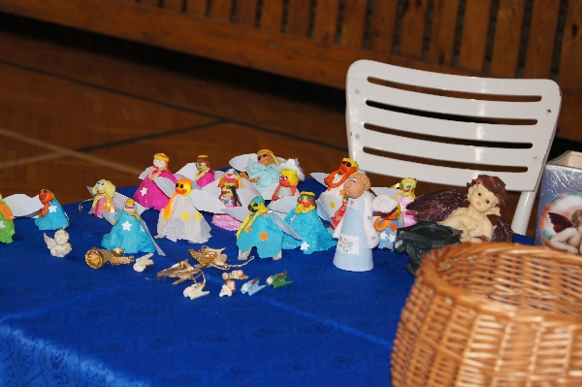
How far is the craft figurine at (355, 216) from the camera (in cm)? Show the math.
Edge pixels: (356, 172), (355, 272)
True span ≈ 14.2 cm
Apparent span = sqrt((356 - 355)^2 + (272 - 172)^2) = 100 px
Focal length ≈ 1320 px
Depth = focal length * true span / apparent span = 1320 * 14.2 / 100 = 187.4 cm
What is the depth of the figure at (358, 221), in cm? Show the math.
Edge pixels: (356, 171), (355, 271)
True span ≈ 14.2 cm
Apparent span = sqrt((356 - 355)^2 + (271 - 171)^2) = 100 px
Depth = focal length * true span / apparent span = 1320 * 14.2 / 100 = 187.4 cm
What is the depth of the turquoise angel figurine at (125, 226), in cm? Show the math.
Edge pixels: (128, 198), (128, 254)
True span ≈ 7.9 cm
Apparent span = 254 - 198 = 56 px
Depth = focal length * true span / apparent span = 1320 * 7.9 / 56 = 186.2 cm
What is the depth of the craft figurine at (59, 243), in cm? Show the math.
Edge pixels: (57, 230), (63, 257)
True span ≈ 3.8 cm
Apparent span = sqrt((63 - 57)^2 + (257 - 230)^2) = 28 px
Depth = focal length * true span / apparent span = 1320 * 3.8 / 28 = 179.1 cm
